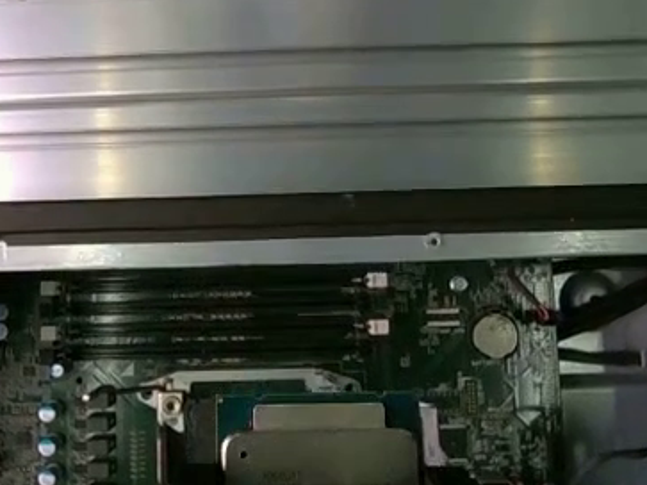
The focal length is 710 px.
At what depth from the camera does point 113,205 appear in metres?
0.182

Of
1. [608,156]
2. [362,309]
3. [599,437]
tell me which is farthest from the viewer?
[608,156]

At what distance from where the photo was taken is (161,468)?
0.320 meters

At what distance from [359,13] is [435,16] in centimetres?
4.0

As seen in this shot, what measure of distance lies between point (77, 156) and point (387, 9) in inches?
7.13

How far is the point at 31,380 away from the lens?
1.066 ft

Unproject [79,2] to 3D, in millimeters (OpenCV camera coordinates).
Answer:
(-131, -128, 362)

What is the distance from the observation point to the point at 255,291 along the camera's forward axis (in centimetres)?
33.1

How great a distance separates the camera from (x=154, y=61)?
36.3 centimetres

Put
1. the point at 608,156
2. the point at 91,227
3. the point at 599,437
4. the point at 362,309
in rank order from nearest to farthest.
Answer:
1. the point at 91,227
2. the point at 362,309
3. the point at 599,437
4. the point at 608,156

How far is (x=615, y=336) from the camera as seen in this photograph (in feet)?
1.169

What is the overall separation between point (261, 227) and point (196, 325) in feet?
0.513

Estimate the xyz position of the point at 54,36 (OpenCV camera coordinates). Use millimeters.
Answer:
(-144, -110, 361)

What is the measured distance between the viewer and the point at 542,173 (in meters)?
0.374

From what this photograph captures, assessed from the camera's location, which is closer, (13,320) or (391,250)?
(391,250)

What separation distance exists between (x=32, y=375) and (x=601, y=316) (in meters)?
0.270

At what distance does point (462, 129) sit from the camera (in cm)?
37.2

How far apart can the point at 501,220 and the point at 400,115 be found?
0.193 m

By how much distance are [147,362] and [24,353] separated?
59mm

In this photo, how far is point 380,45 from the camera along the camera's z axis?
0.369 meters

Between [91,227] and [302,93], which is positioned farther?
[302,93]

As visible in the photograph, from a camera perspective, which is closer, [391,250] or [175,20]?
[391,250]

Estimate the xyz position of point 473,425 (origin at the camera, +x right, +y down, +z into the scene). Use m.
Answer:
(0.068, 0.083, 0.334)
